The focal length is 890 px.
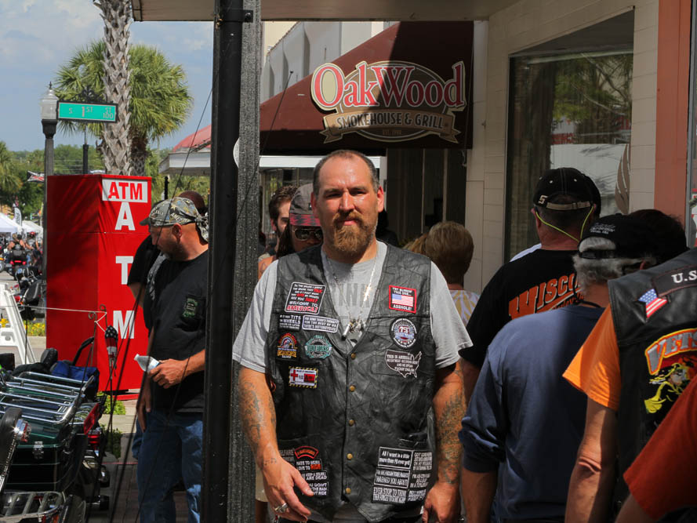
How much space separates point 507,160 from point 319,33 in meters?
14.2

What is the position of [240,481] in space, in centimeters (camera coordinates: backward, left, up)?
(-351, 43, -86)

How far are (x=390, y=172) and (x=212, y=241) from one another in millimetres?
11555

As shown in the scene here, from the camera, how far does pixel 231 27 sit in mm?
3398

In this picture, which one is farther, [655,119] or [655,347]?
[655,119]

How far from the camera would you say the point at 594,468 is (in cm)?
227

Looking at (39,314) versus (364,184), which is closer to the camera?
(364,184)

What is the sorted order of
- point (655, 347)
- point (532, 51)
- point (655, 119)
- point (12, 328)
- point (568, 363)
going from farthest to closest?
point (12, 328), point (532, 51), point (655, 119), point (568, 363), point (655, 347)

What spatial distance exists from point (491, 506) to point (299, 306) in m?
0.95

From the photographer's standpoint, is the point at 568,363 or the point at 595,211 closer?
the point at 568,363

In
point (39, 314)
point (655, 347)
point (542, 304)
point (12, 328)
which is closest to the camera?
point (655, 347)

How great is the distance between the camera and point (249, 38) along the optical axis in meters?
3.43

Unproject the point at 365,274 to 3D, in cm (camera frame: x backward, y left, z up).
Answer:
(-311, -6, -4)

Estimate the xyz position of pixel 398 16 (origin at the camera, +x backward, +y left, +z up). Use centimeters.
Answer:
(-944, -53, 260)

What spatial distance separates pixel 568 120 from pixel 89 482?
4.83 meters

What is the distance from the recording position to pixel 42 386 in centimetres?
550

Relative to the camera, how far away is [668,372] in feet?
6.97

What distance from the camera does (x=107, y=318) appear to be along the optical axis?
34.8ft

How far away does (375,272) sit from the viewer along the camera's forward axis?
3117 millimetres

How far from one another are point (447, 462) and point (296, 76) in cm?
2305

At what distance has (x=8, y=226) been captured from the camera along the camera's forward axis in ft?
183

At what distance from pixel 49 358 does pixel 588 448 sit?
4.95 m

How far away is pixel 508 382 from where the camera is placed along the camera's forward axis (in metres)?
2.81
